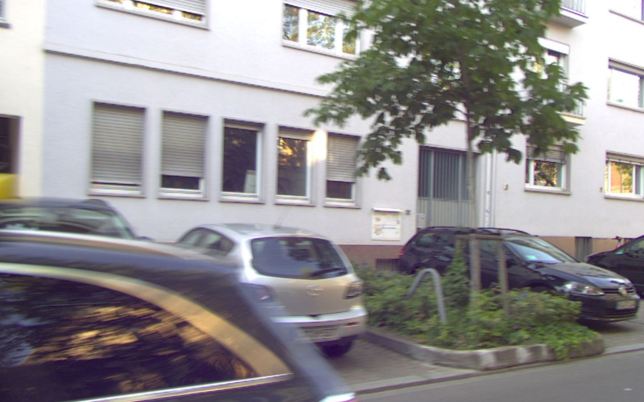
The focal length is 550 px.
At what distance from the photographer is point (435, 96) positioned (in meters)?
7.60

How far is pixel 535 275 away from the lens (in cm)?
906

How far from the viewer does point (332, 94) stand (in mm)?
7324

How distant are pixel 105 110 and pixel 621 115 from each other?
1768 centimetres

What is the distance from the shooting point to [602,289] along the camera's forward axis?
28.7 feet

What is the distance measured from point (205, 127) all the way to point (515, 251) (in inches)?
256

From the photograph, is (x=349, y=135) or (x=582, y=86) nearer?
(x=582, y=86)

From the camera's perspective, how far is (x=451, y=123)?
1575 cm

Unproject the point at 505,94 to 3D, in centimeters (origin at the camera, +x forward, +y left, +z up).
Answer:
(775, -245, 137)

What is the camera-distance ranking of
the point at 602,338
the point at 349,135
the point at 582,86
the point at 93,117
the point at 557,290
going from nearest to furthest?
the point at 582,86, the point at 602,338, the point at 557,290, the point at 93,117, the point at 349,135

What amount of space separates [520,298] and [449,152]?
428 inches

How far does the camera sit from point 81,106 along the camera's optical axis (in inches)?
401

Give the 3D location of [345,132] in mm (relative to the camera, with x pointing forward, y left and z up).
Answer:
(13810, -546, 1609)

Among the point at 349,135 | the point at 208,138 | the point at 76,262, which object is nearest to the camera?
the point at 76,262

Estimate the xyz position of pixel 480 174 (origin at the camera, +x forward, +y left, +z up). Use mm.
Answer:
(16388, -4507, 730)

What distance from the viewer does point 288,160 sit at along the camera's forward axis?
14.1m

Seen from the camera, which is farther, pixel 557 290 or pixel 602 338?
pixel 557 290

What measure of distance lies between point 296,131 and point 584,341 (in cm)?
771

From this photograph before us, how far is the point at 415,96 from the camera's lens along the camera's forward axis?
26.9 ft

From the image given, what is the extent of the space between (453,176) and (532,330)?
9.74 metres

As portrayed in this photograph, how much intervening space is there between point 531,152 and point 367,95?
2.49 m

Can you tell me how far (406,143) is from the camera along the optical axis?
48.6ft

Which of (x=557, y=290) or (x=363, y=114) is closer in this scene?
(x=363, y=114)
